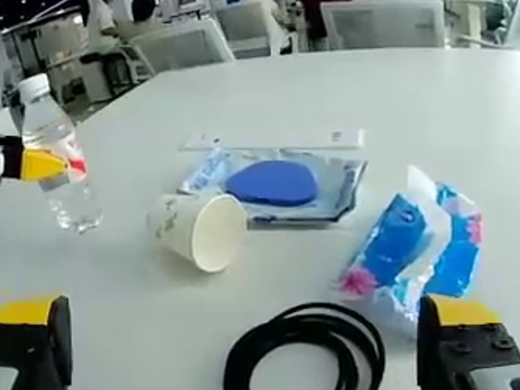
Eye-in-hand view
Operator: For this image, determine the depth of the paper cup. (in mm)
Robot: 284 millimetres.
Operator: I'm wondering whether the paper cup is less wide than 200 millimetres. Reply YES or NO.
Robot: YES.
